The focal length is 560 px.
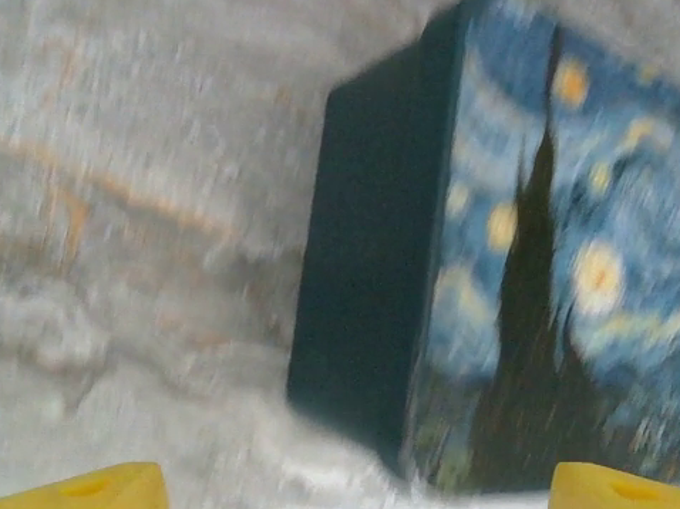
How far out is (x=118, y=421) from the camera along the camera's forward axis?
16.4 centimetres

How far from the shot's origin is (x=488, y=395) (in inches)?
5.37

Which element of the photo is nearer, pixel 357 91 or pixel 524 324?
pixel 524 324

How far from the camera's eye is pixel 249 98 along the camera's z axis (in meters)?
0.19

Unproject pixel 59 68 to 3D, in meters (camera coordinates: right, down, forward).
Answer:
(-0.080, -0.052, 0.161)

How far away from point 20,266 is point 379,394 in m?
0.10

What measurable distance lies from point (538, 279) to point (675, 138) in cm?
7.6

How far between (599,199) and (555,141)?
0.93 inches

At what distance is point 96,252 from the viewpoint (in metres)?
0.16

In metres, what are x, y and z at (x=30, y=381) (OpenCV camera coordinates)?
(-0.086, 0.035, 0.154)

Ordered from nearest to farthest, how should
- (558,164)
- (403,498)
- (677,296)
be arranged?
(558,164) < (677,296) < (403,498)

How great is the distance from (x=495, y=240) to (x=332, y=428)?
2.90 inches

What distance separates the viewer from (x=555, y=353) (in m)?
0.15

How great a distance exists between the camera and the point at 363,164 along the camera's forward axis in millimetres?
168

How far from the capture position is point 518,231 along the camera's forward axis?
0.14m

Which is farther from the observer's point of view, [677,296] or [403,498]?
[403,498]

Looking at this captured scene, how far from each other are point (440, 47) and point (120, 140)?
96mm

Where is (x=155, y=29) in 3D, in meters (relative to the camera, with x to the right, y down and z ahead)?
(-0.056, -0.069, 0.174)

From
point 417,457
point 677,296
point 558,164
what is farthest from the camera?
point 677,296

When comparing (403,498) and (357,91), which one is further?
(403,498)

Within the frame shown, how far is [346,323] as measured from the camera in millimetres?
160

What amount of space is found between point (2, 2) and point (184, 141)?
5.9 cm

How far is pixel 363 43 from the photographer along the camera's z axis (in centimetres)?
21.1
